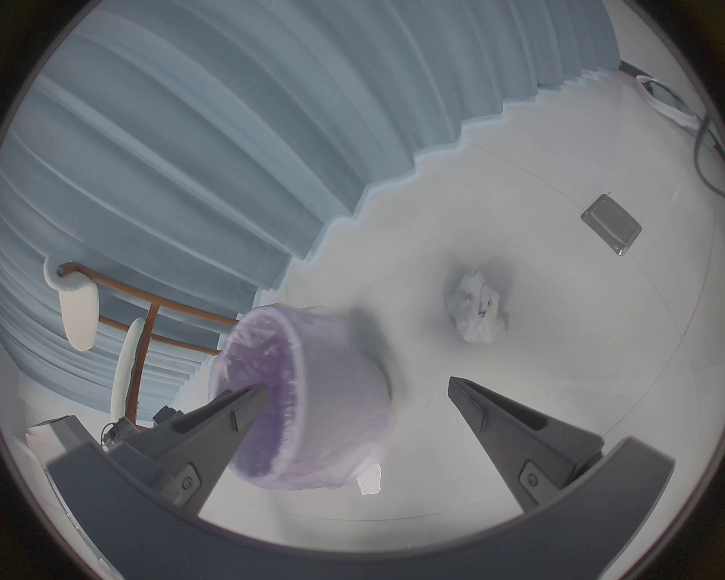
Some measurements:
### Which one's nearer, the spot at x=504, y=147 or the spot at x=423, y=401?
the spot at x=423, y=401

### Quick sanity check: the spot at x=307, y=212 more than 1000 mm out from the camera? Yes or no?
no

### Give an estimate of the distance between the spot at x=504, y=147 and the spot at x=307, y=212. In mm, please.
approx. 623 mm

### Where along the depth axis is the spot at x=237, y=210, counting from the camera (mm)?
approx. 436 mm

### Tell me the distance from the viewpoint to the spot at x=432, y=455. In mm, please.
approx. 265 mm

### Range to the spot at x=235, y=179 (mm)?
approx. 411 mm

